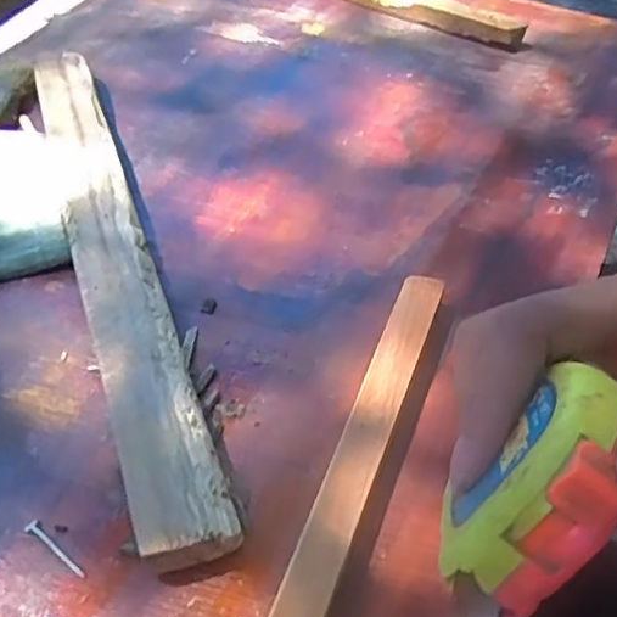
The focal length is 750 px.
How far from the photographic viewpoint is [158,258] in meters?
0.371

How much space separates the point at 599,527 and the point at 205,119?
1.139 ft

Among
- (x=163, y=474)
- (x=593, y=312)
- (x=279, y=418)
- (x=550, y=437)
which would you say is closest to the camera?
(x=550, y=437)

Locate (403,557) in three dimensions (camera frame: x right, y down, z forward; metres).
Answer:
(0.034, 0.090, 0.265)

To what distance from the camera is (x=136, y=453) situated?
0.897ft

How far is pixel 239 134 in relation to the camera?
1.454 ft

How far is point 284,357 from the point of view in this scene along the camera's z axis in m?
0.330

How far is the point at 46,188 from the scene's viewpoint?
391 millimetres

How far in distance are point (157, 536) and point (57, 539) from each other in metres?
0.048

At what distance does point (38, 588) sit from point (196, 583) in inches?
2.15

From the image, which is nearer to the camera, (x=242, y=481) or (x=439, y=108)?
(x=242, y=481)

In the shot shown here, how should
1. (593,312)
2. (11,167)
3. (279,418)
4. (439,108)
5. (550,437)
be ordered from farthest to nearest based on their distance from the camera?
1. (439,108)
2. (11,167)
3. (279,418)
4. (593,312)
5. (550,437)

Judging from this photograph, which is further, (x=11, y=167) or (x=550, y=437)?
(x=11, y=167)

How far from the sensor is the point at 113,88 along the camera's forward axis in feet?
1.585

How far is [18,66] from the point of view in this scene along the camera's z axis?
0.473m

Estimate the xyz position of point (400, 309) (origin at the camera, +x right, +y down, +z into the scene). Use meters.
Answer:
(0.041, 0.001, 0.326)

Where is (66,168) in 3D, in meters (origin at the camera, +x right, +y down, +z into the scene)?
(-0.124, -0.072, 0.399)

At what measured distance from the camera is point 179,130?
0.451m

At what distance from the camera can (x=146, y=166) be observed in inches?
16.80

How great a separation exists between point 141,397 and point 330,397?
2.99 inches

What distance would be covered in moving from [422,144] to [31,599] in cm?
30.9

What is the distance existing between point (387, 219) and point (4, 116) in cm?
23.5

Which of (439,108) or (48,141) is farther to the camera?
(439,108)
